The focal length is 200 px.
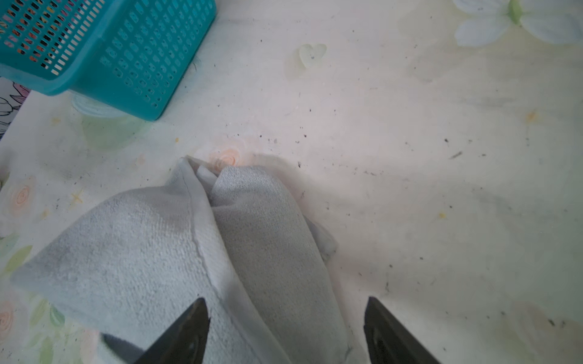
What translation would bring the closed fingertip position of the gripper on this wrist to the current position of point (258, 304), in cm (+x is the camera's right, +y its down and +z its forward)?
(-1.6, 1.5, 3.3)

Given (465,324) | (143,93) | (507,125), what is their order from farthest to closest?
1. (143,93)
2. (507,125)
3. (465,324)

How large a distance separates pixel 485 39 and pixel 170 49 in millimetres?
340

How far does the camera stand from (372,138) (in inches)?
7.66

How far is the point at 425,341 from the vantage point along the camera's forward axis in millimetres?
146

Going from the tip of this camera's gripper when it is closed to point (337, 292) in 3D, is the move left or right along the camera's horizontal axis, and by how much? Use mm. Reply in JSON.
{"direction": "right", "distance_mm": 44}

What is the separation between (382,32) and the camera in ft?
0.727

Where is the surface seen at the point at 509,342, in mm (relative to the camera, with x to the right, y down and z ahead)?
(147, 92, 134)

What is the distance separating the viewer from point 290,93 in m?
0.235

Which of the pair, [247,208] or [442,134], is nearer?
[247,208]

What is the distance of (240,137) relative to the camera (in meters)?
0.239

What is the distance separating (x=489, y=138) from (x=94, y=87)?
363mm

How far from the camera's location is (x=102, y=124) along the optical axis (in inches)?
12.75

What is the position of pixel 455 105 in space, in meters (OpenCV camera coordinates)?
(0.151, -0.072, 0.181)

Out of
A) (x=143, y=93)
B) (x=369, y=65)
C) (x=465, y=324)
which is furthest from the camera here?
(x=143, y=93)

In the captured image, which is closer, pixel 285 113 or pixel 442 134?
pixel 442 134

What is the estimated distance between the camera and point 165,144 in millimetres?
271

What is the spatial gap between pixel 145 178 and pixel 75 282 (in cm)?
17.0

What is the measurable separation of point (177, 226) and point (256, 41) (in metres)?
0.258

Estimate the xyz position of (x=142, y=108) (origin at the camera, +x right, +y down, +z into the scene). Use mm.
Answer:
(-181, -99, 258)

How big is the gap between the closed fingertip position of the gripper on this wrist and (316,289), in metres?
0.060

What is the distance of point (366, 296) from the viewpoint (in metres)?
0.163

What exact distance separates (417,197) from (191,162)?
24.2cm

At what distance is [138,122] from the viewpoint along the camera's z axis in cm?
29.9

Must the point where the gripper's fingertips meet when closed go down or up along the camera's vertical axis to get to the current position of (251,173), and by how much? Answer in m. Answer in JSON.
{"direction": "up", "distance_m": 0.066}

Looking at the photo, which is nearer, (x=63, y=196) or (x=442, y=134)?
(x=442, y=134)

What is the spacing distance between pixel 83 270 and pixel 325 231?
17.1 cm
